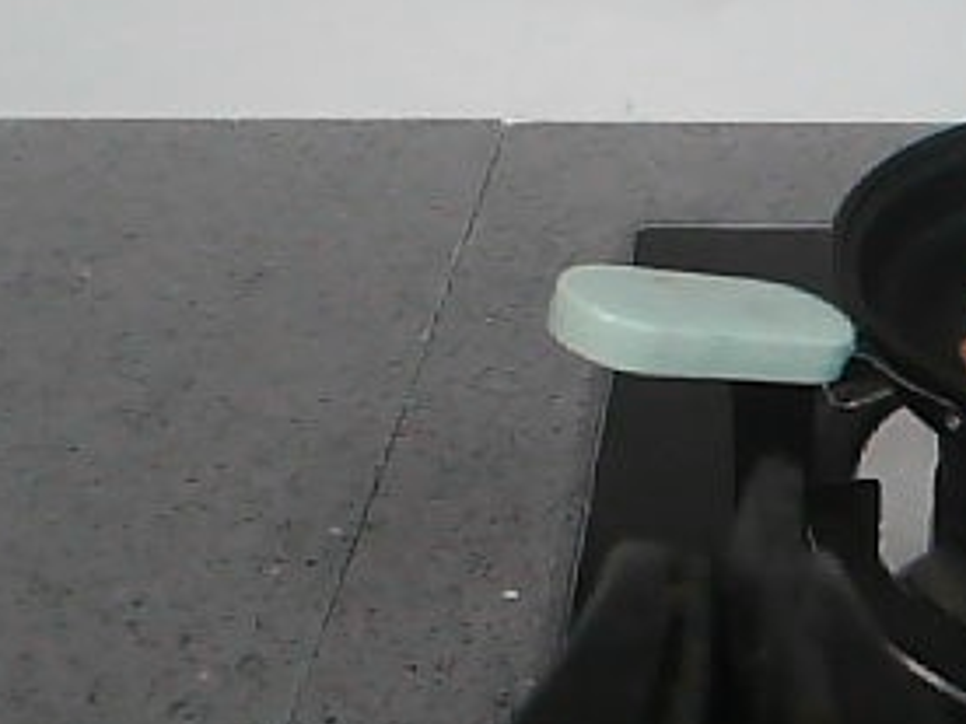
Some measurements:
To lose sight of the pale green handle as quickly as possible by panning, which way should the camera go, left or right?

Left.

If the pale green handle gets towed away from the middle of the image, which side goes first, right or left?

Right.

